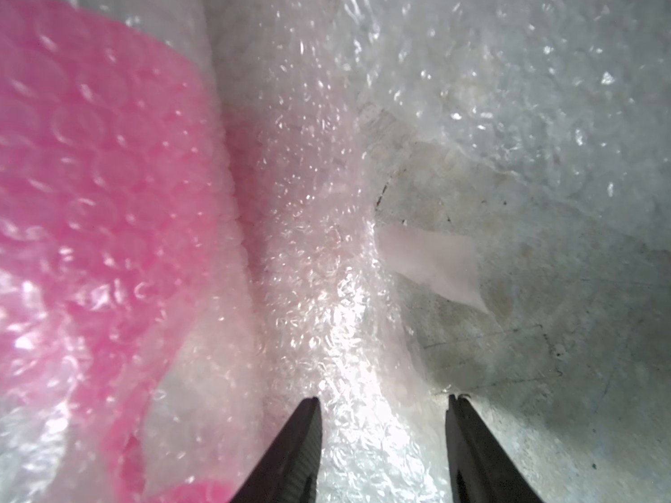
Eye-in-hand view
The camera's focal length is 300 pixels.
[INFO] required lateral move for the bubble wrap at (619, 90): right
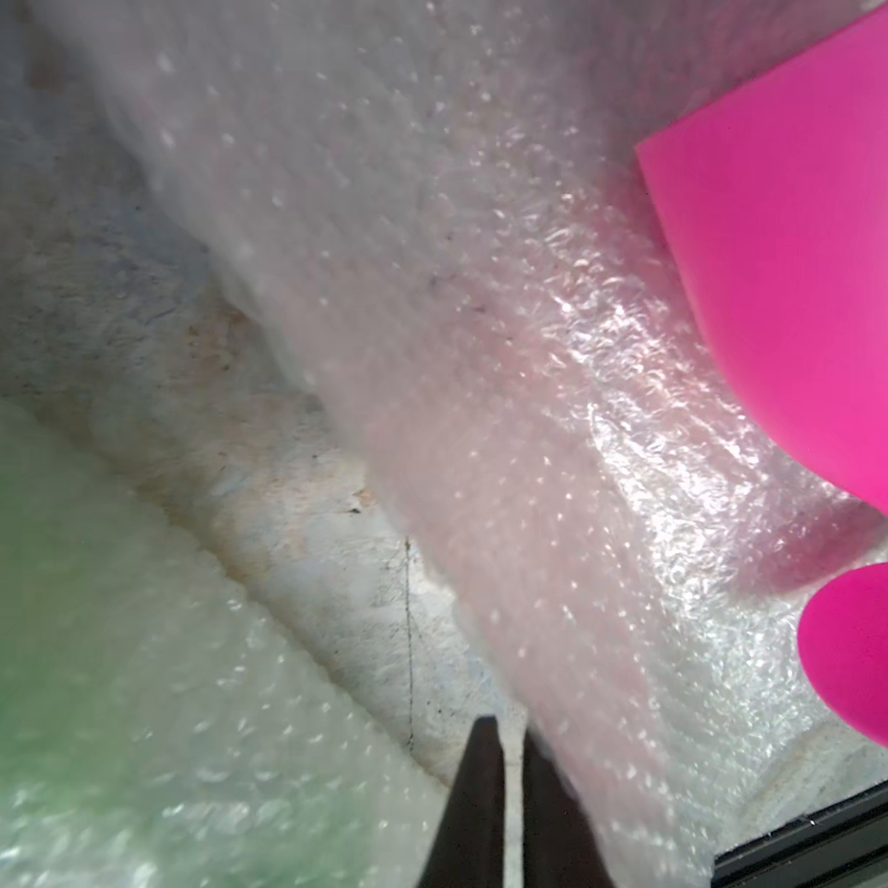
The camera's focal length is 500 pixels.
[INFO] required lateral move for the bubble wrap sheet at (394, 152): left
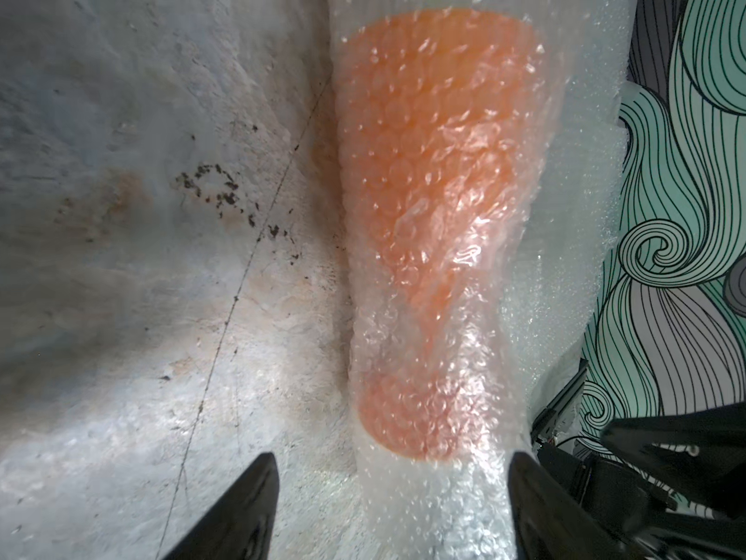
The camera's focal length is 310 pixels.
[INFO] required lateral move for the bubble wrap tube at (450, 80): right
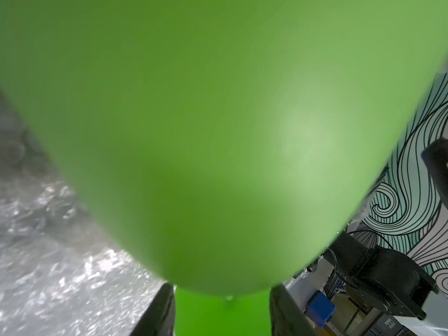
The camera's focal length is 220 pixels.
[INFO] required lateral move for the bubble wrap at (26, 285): left
